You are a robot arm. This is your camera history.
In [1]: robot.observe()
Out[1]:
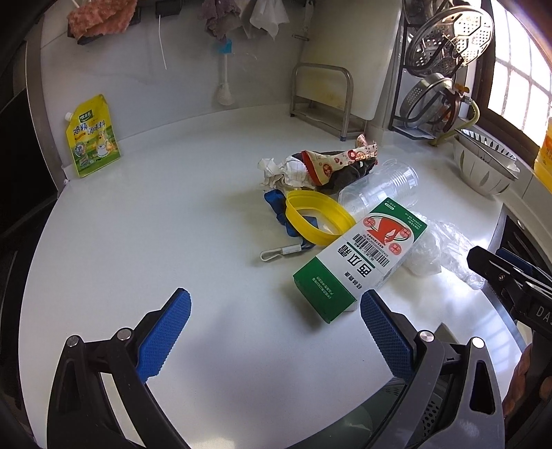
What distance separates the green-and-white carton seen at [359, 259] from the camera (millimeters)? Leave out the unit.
159
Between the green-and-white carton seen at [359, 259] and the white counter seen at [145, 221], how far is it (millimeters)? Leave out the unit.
246
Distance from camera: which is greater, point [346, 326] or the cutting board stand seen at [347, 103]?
cutting board stand seen at [347, 103]
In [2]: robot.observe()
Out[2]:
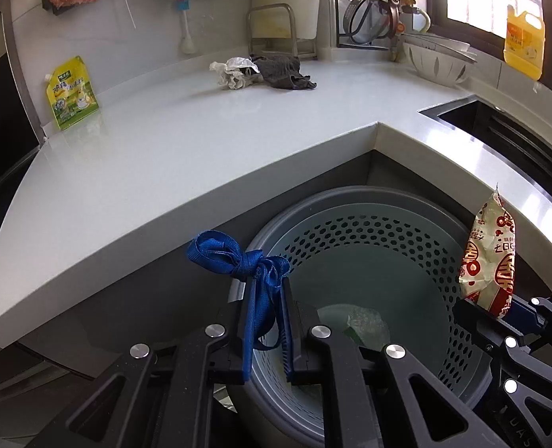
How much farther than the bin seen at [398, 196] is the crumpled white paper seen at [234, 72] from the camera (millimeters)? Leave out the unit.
71
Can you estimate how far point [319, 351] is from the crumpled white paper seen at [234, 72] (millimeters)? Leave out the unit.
381
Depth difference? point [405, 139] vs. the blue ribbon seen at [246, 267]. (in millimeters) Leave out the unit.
98
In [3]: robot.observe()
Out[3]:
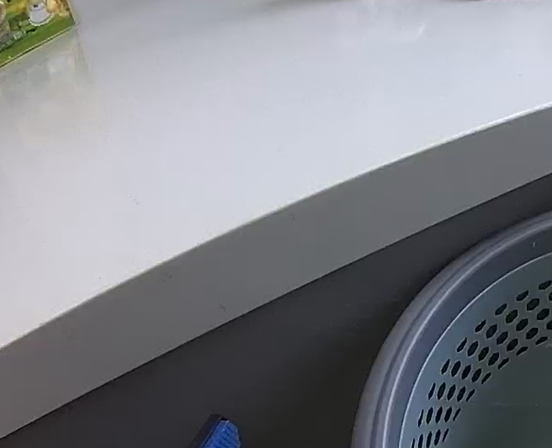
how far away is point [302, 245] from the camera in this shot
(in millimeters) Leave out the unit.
180
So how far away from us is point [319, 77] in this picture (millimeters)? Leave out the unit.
248
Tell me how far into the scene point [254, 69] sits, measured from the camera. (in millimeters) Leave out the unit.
280
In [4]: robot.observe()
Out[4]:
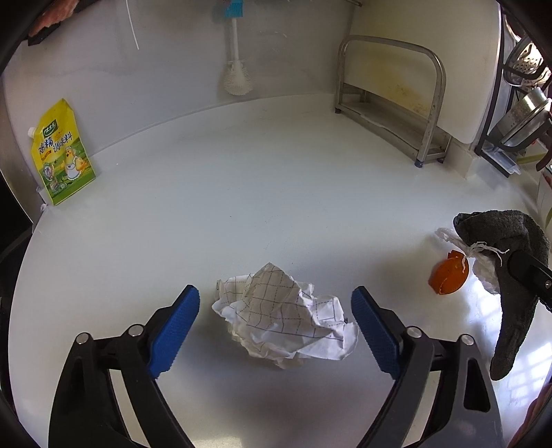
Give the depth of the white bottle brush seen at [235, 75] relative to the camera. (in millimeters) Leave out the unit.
266
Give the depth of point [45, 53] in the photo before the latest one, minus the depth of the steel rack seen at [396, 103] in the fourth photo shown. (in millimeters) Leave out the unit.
298
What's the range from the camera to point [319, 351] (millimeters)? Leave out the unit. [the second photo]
72
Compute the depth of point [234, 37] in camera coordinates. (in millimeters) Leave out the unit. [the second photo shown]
575
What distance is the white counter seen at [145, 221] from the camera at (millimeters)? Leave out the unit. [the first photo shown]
233
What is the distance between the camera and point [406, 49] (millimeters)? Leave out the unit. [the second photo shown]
426
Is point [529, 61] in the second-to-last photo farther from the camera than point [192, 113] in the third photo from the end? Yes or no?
No.
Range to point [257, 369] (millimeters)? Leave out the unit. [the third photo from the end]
152
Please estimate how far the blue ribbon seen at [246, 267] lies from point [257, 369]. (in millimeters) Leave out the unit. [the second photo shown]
87
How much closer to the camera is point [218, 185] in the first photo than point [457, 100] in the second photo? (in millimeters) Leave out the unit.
61
